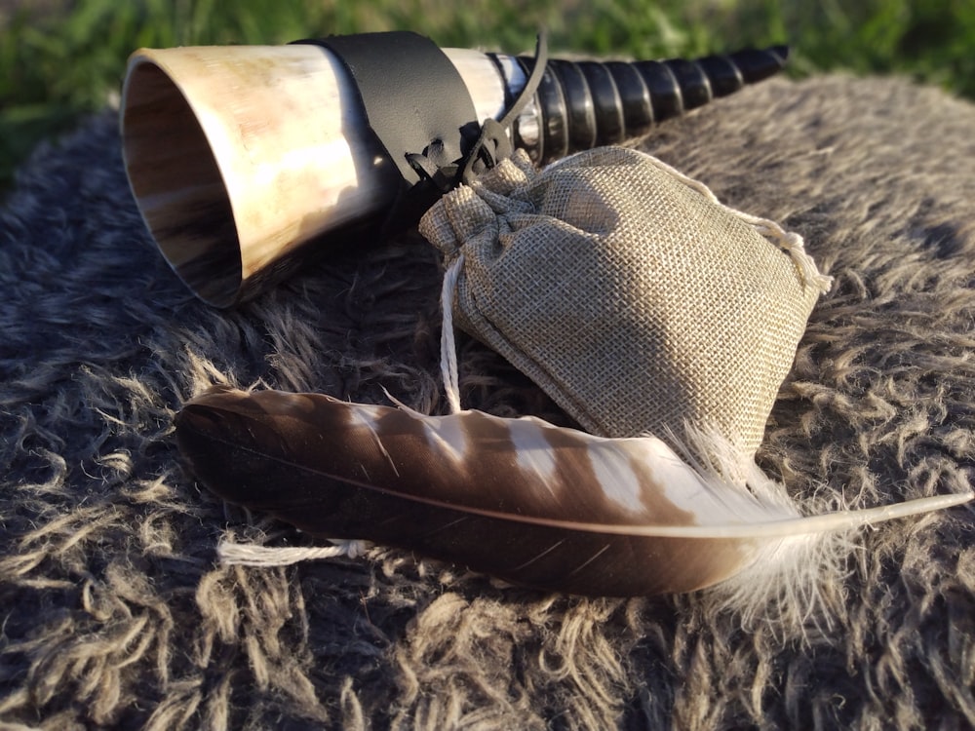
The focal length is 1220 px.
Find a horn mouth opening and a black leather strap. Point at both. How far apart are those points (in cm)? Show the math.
Horn mouth opening: at (179, 183), depth ≈ 39.5 cm
Black leather strap: at (409, 107), depth ≈ 36.5 cm
Difference in the image plane ≈ 7.9 cm
Depth difference = 39.5 − 36.5 = 3.0 cm
Straight-line distance = √(difference in the image plane² + depth difference²) = √(7.9² + 3.0²) = 8.5 cm
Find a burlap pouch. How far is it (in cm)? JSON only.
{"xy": [628, 290], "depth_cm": 33.2}
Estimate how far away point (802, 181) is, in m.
0.431
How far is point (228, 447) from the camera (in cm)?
31.9
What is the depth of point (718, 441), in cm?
32.5
